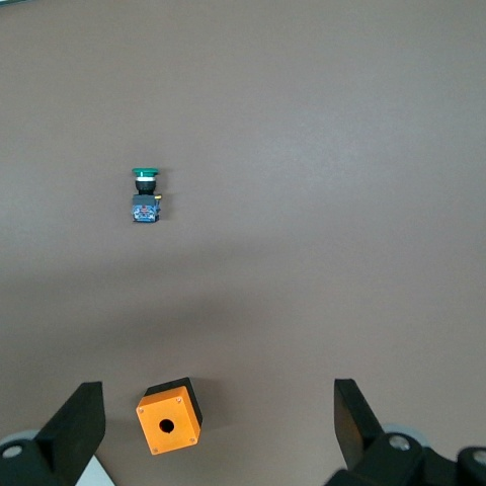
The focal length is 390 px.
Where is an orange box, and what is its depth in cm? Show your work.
Location: (168, 417)
Edges: (160, 385), (177, 448)
Apparent size = √((177 − 160)² + (448 − 385)²) = 65 px
Real size ≈ 9.7 cm
Distance from the camera = focal length × real size ÷ apparent size = 390 × 9.7 ÷ 65 = 58.2 cm
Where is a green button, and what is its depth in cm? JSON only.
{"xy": [145, 195], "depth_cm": 56.7}
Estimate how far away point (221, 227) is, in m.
0.599
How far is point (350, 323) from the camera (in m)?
0.613
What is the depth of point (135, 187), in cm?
59.5
